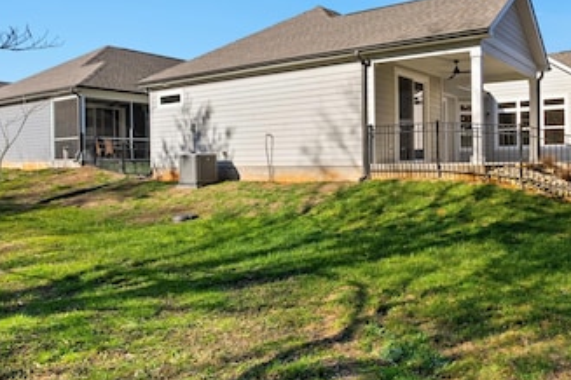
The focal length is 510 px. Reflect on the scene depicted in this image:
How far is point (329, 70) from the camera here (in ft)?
41.6

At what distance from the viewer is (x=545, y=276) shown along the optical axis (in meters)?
5.21

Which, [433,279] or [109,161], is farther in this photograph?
[109,161]

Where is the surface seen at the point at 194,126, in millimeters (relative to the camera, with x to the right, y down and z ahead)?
(-2683, -2017, 16386)

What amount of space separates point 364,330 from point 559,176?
26.6ft

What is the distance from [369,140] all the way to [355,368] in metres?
8.67

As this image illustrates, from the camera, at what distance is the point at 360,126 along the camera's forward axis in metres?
12.0

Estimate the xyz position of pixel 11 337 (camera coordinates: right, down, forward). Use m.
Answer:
(-2.27, 1.24, 4.89)

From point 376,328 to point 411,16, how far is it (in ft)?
35.2

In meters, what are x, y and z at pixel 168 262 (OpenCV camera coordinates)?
(-1.50, 0.96, 7.30)

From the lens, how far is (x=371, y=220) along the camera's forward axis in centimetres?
864

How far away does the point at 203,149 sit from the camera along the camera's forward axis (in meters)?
16.1

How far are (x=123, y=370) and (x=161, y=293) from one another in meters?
1.94

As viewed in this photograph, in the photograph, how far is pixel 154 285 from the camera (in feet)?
20.6

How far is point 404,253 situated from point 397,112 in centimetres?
757

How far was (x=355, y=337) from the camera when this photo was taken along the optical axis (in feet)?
13.9

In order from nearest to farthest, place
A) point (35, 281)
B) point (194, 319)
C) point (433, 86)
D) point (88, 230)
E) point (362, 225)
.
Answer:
point (194, 319), point (35, 281), point (362, 225), point (88, 230), point (433, 86)

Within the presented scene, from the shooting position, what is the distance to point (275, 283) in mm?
5985

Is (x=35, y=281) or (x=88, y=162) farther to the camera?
(x=88, y=162)

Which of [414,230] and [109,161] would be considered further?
[109,161]

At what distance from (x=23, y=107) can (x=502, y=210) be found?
829 inches

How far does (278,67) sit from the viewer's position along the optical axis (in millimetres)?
13657

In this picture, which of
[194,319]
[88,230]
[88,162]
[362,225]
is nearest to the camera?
[194,319]
